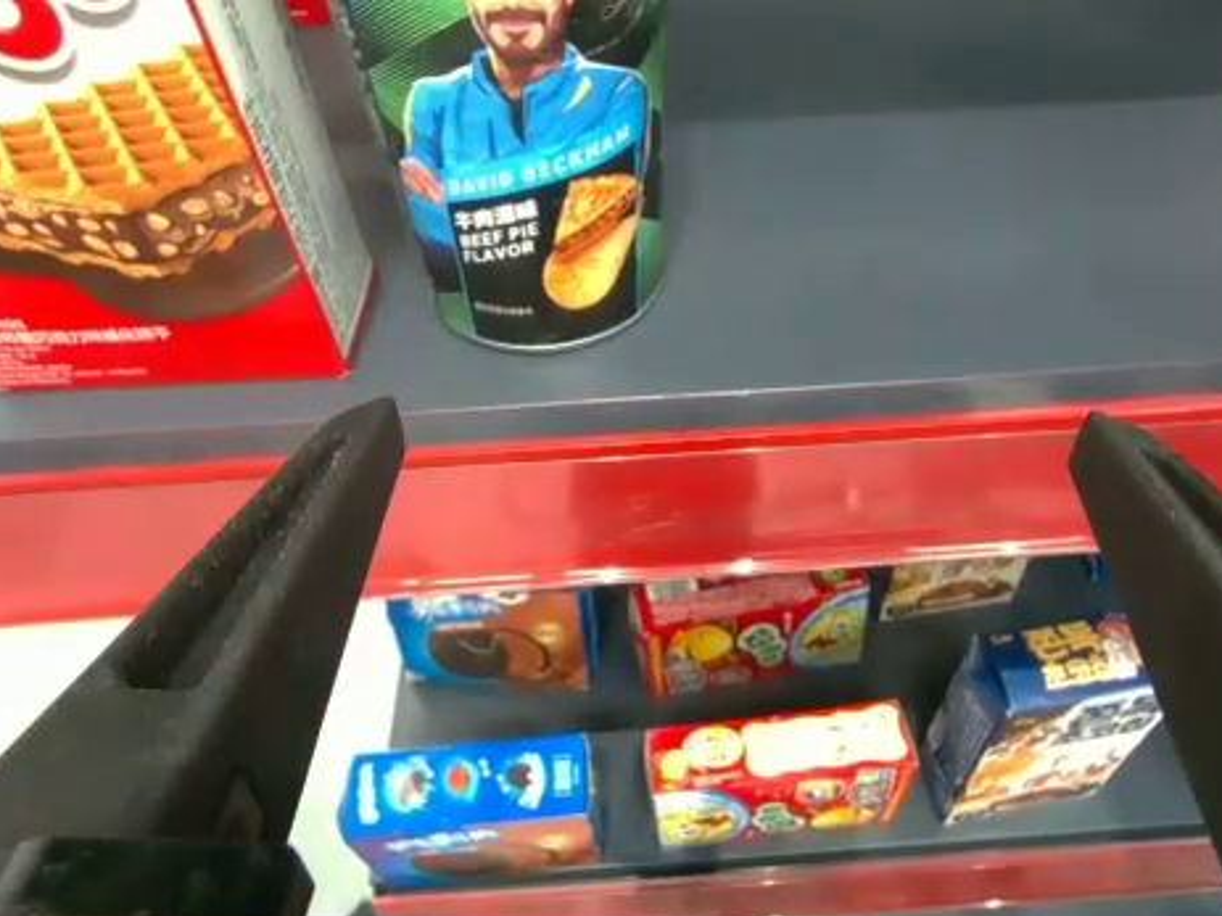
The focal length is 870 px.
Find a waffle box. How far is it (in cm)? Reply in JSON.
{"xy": [83, 186], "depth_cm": 18.2}
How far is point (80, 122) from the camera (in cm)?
17.2
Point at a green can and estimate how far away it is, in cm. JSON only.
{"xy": [513, 80], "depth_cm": 17.9}
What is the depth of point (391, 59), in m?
0.18
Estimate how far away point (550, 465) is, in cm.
21.5
